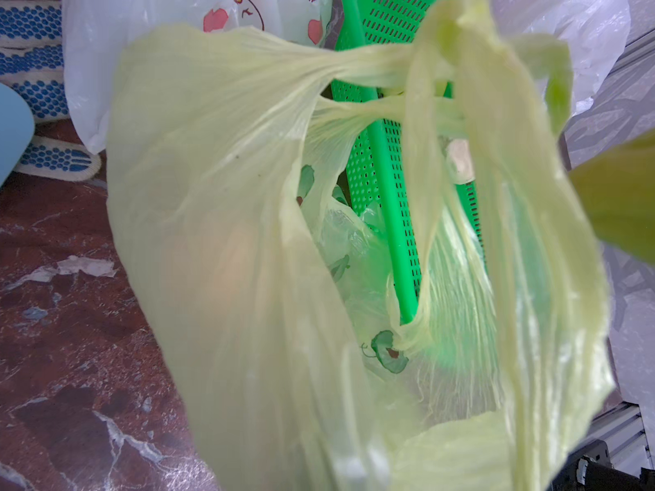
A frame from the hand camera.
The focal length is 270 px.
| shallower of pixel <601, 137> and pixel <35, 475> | pixel <35, 475> |
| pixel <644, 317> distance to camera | 60.1 cm |
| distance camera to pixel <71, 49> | 15.1 cm |
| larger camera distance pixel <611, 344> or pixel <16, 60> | pixel <611, 344> |
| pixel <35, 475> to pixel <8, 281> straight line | 11.2 cm |
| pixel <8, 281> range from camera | 17.6 cm |
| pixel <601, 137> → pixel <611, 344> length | 47.6 cm |
